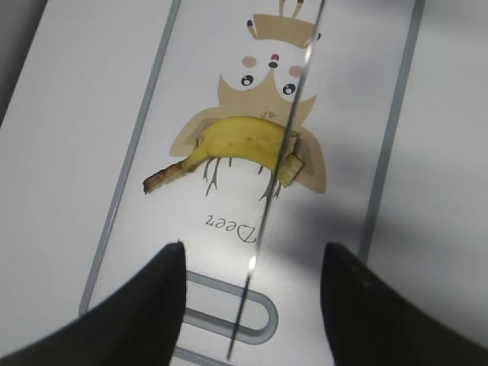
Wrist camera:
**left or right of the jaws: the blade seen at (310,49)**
Right.

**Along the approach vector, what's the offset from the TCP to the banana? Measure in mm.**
186 mm.

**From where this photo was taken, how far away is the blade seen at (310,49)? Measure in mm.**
330 mm.

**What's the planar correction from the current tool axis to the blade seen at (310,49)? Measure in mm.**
Right: 53 mm / up: 58 mm.

